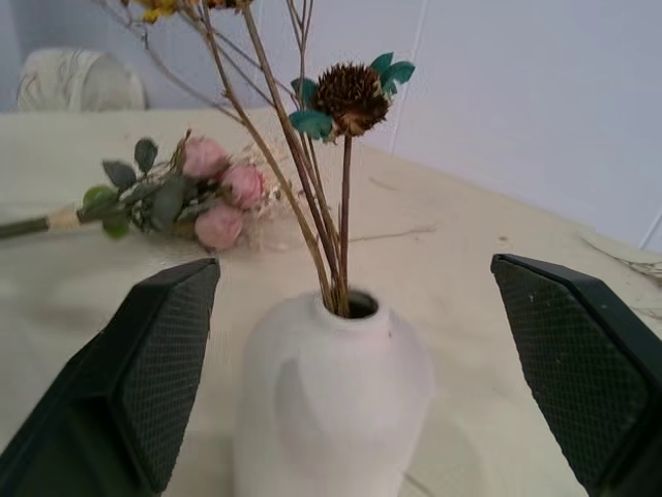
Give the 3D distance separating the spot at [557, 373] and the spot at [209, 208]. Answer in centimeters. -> Just about 27.0 centimeters.
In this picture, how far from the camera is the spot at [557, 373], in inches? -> 3.0 inches from the camera.
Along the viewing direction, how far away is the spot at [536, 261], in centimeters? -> It's about 9.3 centimeters away.
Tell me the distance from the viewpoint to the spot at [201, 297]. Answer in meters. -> The camera is 0.091 meters from the spot at [201, 297].
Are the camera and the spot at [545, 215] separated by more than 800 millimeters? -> no
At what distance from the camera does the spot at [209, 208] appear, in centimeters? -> Depth: 30.6 centimeters.
